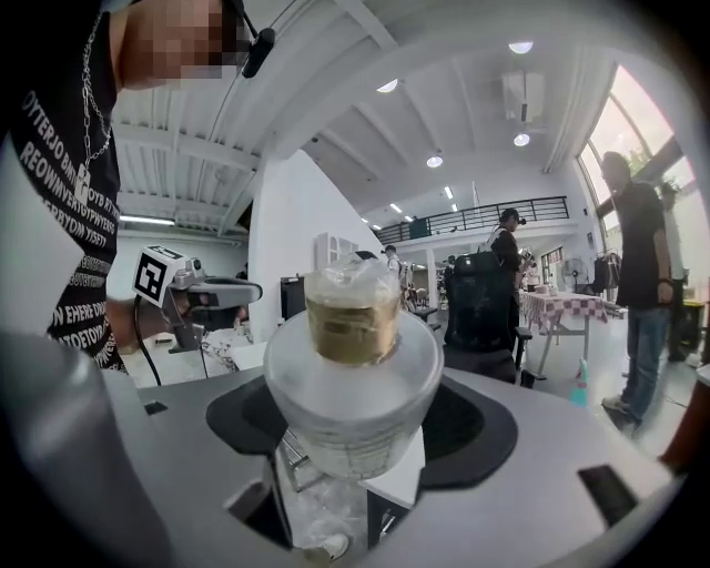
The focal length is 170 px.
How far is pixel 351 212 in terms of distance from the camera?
391.5 centimetres

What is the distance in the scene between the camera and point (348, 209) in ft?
12.626

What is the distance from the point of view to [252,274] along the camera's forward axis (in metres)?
1.415

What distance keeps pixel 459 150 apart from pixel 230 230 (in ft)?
25.341

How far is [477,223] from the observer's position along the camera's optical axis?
4.889m

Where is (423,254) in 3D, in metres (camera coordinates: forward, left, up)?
(6.209, -2.622, 1.079)

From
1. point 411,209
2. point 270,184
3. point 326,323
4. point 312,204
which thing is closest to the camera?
point 326,323

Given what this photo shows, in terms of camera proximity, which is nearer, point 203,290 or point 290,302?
point 203,290

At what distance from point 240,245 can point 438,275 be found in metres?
6.784

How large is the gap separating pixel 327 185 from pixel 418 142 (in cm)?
396.1

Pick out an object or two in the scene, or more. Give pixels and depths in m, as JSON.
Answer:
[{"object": "bottle", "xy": [352, 366], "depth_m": 0.060}]

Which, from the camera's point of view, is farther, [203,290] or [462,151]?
[462,151]

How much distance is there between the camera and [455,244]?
5368 millimetres

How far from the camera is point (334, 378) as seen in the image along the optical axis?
0.058 metres

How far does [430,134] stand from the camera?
13.216 ft

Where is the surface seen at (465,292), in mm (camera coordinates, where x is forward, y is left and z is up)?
(1164, -850, -78)

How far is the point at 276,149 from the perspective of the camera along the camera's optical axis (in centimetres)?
138.5

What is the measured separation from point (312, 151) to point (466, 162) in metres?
5.599
